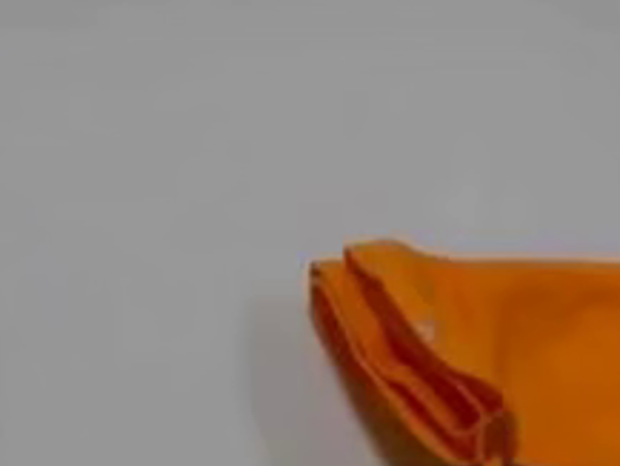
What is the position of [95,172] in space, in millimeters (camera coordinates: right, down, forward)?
(-60, -17, 282)

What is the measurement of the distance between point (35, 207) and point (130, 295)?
41 millimetres

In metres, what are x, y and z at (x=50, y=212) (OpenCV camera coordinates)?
(-0.069, -0.005, 0.267)

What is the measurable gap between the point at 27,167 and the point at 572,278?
16.0 centimetres

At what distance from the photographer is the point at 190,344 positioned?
0.781ft

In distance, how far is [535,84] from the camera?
1.163 feet

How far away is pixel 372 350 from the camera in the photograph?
249 mm

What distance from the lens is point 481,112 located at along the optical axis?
1.100 ft

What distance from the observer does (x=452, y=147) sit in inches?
12.43

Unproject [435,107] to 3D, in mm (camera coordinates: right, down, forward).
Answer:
(45, -44, 332)

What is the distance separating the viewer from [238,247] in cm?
26.6

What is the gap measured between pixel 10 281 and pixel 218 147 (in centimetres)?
7.9

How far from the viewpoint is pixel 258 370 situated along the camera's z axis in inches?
9.27

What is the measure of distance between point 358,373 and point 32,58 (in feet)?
0.505

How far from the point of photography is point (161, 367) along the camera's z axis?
23.2 cm

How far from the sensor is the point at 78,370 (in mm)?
228

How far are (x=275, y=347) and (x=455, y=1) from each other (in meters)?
0.210
